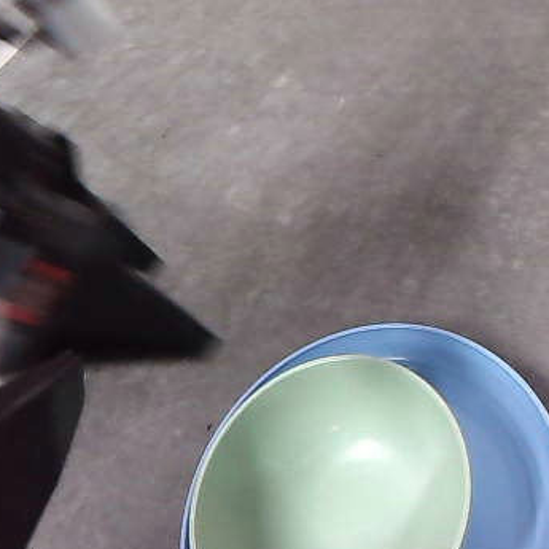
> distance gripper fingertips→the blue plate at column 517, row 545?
0.270 metres
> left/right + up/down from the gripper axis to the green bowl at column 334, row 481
left by 0.006 metres and down by 0.209 metres
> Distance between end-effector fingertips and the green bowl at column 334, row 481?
0.291 metres
